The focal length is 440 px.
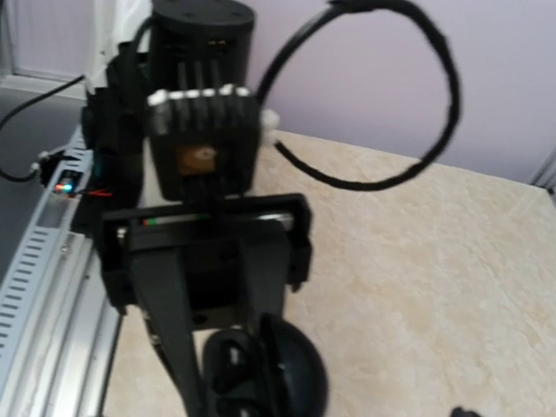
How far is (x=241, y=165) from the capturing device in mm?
146

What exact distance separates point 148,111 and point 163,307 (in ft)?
0.25

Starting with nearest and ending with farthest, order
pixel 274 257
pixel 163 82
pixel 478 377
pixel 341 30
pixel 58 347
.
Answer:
pixel 274 257 < pixel 163 82 < pixel 58 347 < pixel 478 377 < pixel 341 30

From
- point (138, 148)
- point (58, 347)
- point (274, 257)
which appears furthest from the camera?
point (58, 347)

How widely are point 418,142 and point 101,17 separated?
59.9cm

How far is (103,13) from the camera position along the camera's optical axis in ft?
1.23

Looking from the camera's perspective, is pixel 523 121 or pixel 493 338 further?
pixel 523 121

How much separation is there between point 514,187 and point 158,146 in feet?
2.64

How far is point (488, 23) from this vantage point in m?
0.62

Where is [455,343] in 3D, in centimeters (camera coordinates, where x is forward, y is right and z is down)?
(49.9, 21.9, 16.2)

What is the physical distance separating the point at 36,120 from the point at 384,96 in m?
0.55

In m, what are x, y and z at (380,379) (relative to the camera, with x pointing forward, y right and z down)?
(0.447, 0.113, 0.181)

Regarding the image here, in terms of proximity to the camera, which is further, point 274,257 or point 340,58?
point 340,58

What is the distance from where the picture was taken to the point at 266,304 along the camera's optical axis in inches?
6.58

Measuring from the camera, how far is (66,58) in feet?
2.15

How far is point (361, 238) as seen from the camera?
585 millimetres

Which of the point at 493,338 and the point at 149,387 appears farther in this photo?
the point at 493,338

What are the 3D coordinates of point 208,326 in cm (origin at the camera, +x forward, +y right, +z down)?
(22.2, -3.3, 6.0)

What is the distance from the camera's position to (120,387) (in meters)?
0.38

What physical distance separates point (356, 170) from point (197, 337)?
14.73 inches

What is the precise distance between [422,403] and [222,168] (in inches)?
15.86

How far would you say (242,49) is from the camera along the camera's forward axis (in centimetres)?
21.7

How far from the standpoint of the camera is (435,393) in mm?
447
